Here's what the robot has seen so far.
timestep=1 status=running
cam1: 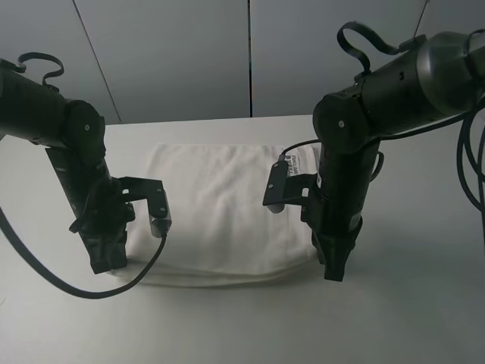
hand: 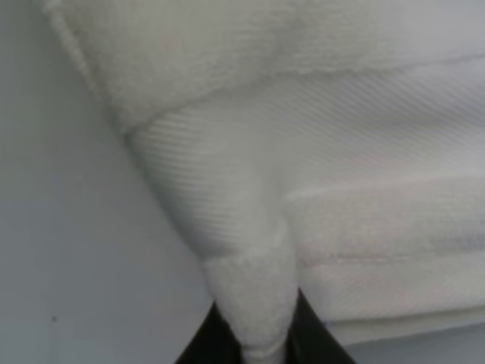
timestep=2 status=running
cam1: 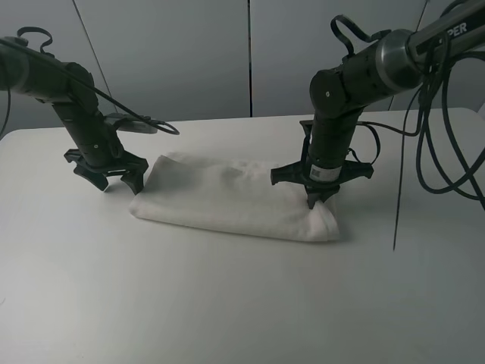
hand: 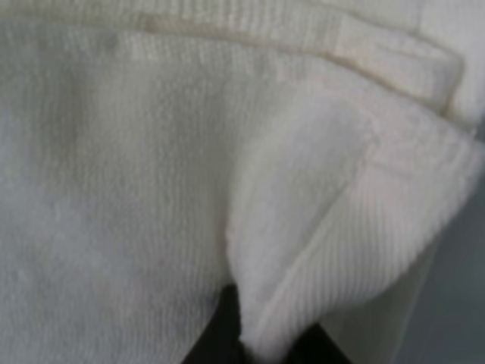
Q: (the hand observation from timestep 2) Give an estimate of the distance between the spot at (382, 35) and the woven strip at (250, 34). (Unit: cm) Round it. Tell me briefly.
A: Best guess: 3 cm.
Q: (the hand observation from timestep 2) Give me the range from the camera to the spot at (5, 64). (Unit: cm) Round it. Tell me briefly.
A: Maybe 10 cm.
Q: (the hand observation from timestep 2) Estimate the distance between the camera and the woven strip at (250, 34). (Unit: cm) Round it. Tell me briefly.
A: The depth is 10 cm.
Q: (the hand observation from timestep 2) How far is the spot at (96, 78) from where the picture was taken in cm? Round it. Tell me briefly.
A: I'd say 10 cm.
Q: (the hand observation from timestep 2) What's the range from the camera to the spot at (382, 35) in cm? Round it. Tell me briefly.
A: Its depth is about 10 cm.
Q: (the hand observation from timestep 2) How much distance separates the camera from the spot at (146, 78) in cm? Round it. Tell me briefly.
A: Close to 10 cm.
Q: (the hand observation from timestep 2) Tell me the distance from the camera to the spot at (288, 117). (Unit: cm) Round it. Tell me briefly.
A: Approximately 11 cm.
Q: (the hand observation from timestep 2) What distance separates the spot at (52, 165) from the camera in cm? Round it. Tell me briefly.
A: Estimated at 10 cm.
